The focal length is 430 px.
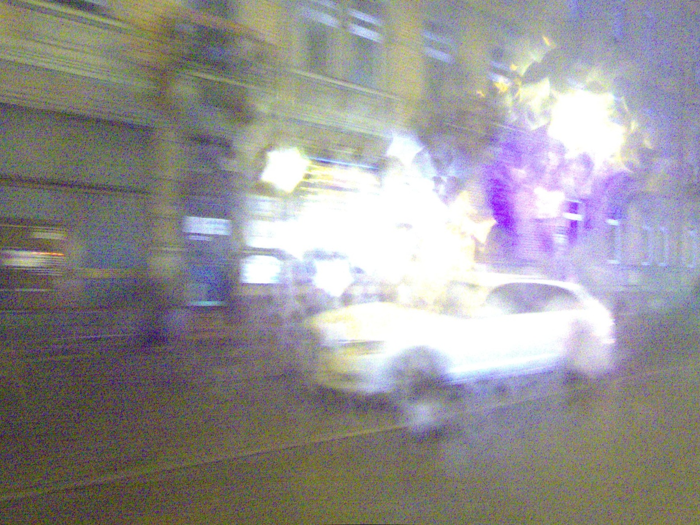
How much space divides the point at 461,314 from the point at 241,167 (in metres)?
5.43

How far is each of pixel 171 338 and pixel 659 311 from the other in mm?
16523

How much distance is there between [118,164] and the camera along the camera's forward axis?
7.82m

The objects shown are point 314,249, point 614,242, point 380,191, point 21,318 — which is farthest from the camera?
point 614,242

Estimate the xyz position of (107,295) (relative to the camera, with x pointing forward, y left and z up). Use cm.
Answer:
(777, 425, -55)

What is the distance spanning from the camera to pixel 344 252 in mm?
9934

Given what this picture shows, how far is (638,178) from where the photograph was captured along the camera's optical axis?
13.8m

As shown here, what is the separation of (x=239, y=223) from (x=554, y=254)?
9108mm

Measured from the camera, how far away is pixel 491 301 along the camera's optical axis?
5.19 meters

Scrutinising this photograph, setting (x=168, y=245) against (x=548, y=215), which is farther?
(x=548, y=215)

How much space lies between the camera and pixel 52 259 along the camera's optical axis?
7.38 metres

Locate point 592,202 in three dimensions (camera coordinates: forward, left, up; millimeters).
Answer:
(14052, -8105, 1930)

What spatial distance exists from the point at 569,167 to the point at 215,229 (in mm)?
10850

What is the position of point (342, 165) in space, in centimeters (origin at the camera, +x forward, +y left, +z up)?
(994, 17, 214)

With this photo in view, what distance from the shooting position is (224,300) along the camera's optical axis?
8.79 m

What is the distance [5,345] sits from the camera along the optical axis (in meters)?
6.81

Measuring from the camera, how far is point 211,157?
28.3 feet

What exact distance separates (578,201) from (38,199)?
47.4ft

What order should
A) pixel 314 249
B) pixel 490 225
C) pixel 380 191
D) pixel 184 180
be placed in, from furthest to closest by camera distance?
pixel 490 225 > pixel 380 191 > pixel 314 249 > pixel 184 180

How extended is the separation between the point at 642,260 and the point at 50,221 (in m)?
18.3

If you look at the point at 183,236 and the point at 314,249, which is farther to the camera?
the point at 314,249

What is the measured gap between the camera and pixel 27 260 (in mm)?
7269
